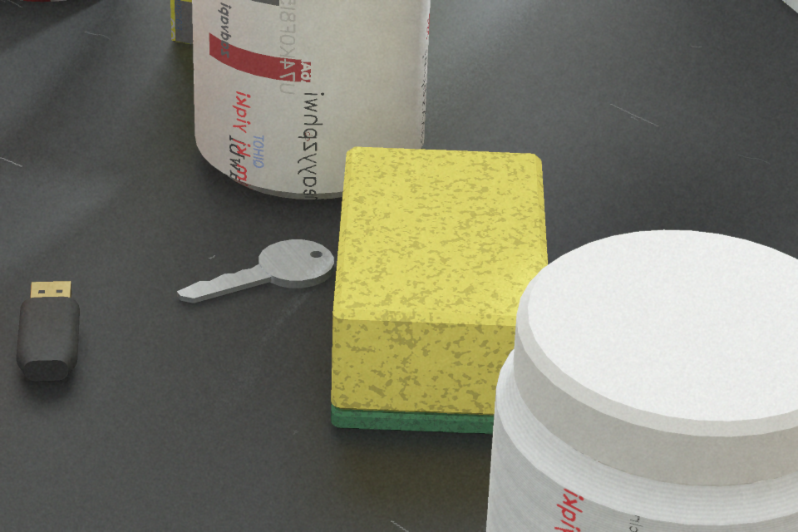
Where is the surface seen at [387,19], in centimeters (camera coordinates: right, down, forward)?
(-0.4, -7.7, 70.1)

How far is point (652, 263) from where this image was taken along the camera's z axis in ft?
1.446

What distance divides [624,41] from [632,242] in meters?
0.399

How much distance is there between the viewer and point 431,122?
780 millimetres

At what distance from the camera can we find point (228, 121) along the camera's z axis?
72.2 cm

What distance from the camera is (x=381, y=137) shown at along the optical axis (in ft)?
2.375

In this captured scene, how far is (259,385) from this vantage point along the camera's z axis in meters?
0.647

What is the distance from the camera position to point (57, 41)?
2.695 feet

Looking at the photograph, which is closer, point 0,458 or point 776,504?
point 776,504

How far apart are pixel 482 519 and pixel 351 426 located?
0.052 meters

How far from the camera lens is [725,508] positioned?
40.6 cm

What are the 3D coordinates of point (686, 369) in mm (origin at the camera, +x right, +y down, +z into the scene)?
(53, 19, 411)

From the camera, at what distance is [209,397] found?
642 millimetres

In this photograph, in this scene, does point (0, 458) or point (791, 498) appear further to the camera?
point (0, 458)

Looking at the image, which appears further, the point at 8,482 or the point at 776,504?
the point at 8,482

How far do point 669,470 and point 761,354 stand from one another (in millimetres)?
31

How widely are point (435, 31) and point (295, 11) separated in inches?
6.11
